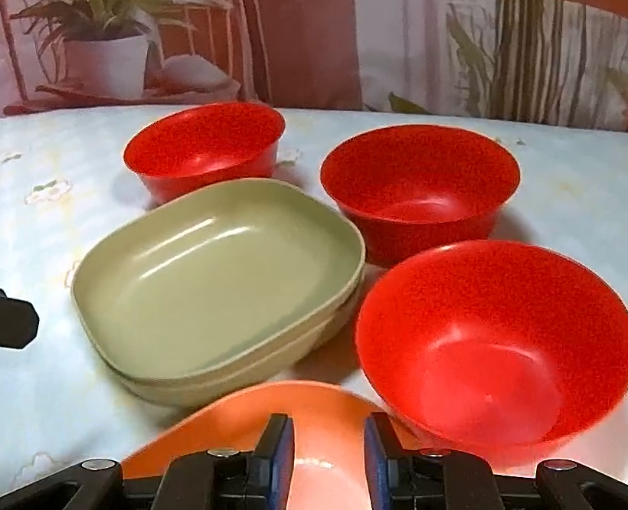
- Camera-wise, the surface at 342,158 or the surface at 190,20, which is closer? Answer in JSON.
- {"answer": "surface at 342,158"}
- Which object, the surface at 326,175 or the surface at 73,1, has more distance to the camera? Answer in JSON.
- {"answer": "surface at 73,1"}
- depth of the surface at 445,60
Answer in cm. Answer in JSON.
- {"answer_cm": 55.9}
- Compute the depth of the surface at 104,31 in camera coordinates. Answer in cm. Answer in JSON.
- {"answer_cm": 66.3}
- How much distance separates the camera from the surface at 503,285? Answer in cm. Answer in JSON.
- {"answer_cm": 26.9}
- Please give distance of the surface at 326,175 from the surface at 503,285. Answer in cm. Answer in JSON.
- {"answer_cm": 12.8}
